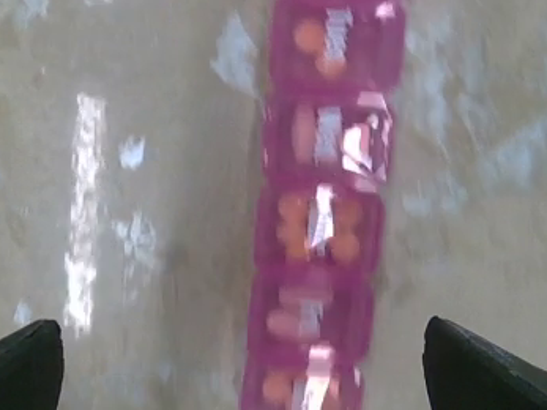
**From this vantage point, how far off is the surface at (213, 216)? Tell me briefly.**
Roughly 21.4 cm.

**How far are the surface at (519, 213) and the surface at (213, 216) from each other? Tell me briefly.**
Close to 10.6 cm.

**dist the surface at (8, 242) to the surface at (303, 363)? Tell me briefly.**
11.0 cm

